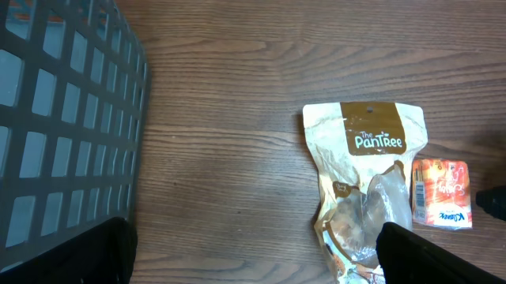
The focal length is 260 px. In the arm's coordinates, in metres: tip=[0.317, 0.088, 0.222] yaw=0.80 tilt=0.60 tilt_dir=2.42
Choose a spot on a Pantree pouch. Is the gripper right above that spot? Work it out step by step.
Pantree pouch: pixel (366, 136)
Spot straight below the gripper: (258, 195)
Offset right in the image ≈ 0.118 m
Offset up in the image ≈ 0.068 m
Image right, in the arm's axes = (cos(yaw), sin(yaw)) = (cos(0.80), sin(0.80)) = (0.697, 0.717)
Image up, in the arm's axes = (-sin(yaw), cos(yaw)) = (-0.717, 0.697)
Move = offset right * image right + offset up * image up = 0.118 * (0.697, 0.717) + 0.068 * (-0.717, 0.697) = (0.033, 0.132) m
Target = tip + move = (0.317, 0.088) + (0.033, 0.132) = (0.350, 0.220) m
Distance to move = sqrt(0.033^2 + 0.132^2) = 0.136 m
Lined up (within 0.02 m)? 0.136 >= 0.02, so no
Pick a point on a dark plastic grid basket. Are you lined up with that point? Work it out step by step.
Dark plastic grid basket: pixel (76, 75)
Spot straight below the gripper: (258, 195)
Offset right in the image ≈ -0.125 m
Offset up in the image ≈ 0.089 m
Image right, in the arm's axes = (cos(yaw), sin(yaw)) = (cos(0.80), sin(0.80)) = (0.697, 0.717)
Image up, in the arm's axes = (-sin(yaw), cos(yaw)) = (-0.717, 0.697)
Move = offset right * image right + offset up * image up = -0.125 * (0.697, 0.717) + 0.089 * (-0.717, 0.697) = (-0.151, -0.028) m
Target = tip + move = (0.317, 0.088) + (-0.151, -0.028) = (0.166, 0.060) m
Distance to move = sqrt((-0.151)^2 + (-0.028)^2) = 0.154 m
Lined up (within 0.02 m)? 0.154 >= 0.02, so no
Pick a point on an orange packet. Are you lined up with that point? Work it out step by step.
Orange packet: pixel (441, 192)
Spot straight below the gripper: (258, 195)
Offset right in the image ≈ 0.209 m
Offset up in the image ≈ 0.008 m
Image right, in the arm's axes = (cos(yaw), sin(yaw)) = (cos(0.80), sin(0.80)) = (0.697, 0.717)
Image up, in the arm's axes = (-sin(yaw), cos(yaw)) = (-0.717, 0.697)
Move = offset right * image right + offset up * image up = 0.209 * (0.697, 0.717) + 0.008 * (-0.717, 0.697) = (0.140, 0.155) m
Target = tip + move = (0.317, 0.088) + (0.140, 0.155) = (0.457, 0.243) m
Distance to move = sqrt(0.140^2 + 0.155^2) = 0.209 m
Lined up (within 0.02 m)? 0.209 >= 0.02, so no
